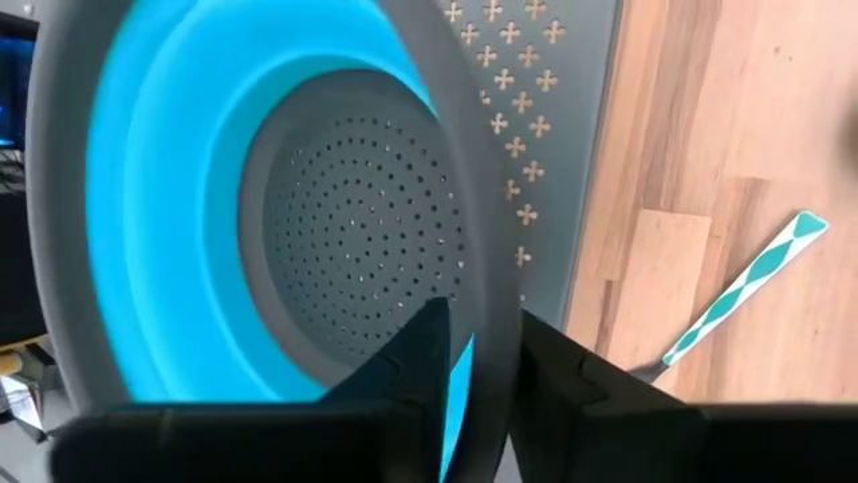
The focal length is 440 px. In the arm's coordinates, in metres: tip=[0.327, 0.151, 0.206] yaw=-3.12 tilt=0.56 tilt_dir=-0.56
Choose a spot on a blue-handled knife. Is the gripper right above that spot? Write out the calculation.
Blue-handled knife: at (751, 287)
Where the gripper would land: (534, 289)
Offset right in the picture ≈ 0.090 m
Offset up in the picture ≈ -0.014 m
Picture right, in the arm's axes = (cos(yaw), sin(yaw)) = (cos(-3.12), sin(-3.12)) = (-1.000, -0.022)
Picture up, in the arm's axes = (-sin(yaw), cos(yaw)) = (0.022, -1.000)
Move = offset right × picture right + offset up × picture up = 0.090 × (-1.000, -0.022) + (-0.014) × (0.022, -1.000) = (-0.090, 0.012) m
Goal = tip + move = (0.327, 0.151) + (-0.090, 0.012) = (0.237, 0.163) m
Length of the move = √((-0.090)² + 0.012²) = 0.091 m
Lined up (within 0.02 m)? 0.091 ≥ 0.02, so no
